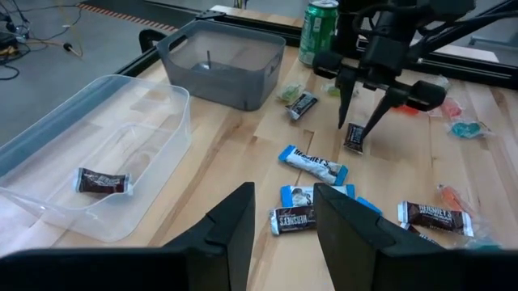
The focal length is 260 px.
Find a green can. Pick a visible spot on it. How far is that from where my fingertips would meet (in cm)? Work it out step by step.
Where the fingertips would meet: pixel (285, 193), depth ≈ 11.0 cm
Green can: pixel (320, 16), depth ≈ 47.8 cm
Forward = object depth − fingertip depth = 47.8 − 11.0 = 36.8 cm
Right of the fingertips ≈ 9.9 cm
Down from the fingertips ≈ -26.0 cm
Distance = √(forward² + right² + down²) = √(36.8² + 9.9² + (-26.0)²) = 46.1 cm
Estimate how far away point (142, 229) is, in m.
0.29
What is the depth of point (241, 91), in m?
0.42
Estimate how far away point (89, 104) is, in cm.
42.7
